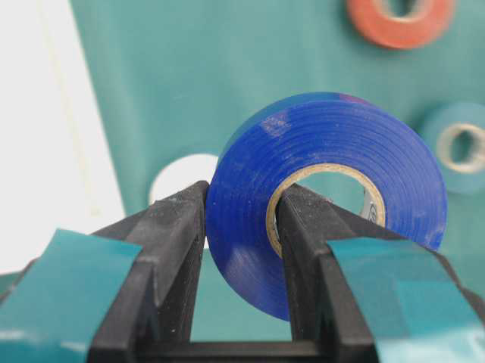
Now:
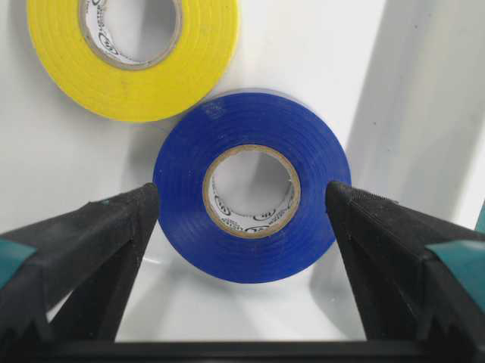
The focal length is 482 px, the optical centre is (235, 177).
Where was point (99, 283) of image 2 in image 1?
on the gripper
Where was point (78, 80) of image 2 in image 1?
out of view
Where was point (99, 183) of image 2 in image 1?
out of view
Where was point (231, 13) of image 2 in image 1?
out of view
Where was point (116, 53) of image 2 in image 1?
out of view
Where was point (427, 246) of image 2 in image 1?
on the gripper
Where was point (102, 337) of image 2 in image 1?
on the gripper
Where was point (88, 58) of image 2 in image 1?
out of view
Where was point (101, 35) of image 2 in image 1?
out of view
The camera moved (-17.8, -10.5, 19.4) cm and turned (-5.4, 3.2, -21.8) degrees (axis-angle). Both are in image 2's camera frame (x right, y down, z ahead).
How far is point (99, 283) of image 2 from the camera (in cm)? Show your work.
In image 1: it moves with the camera, so can't triangulate
Depth: about 13.4 cm
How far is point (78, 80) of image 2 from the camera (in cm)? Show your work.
In image 1: out of view, so can't triangulate
Depth: about 17.0 cm
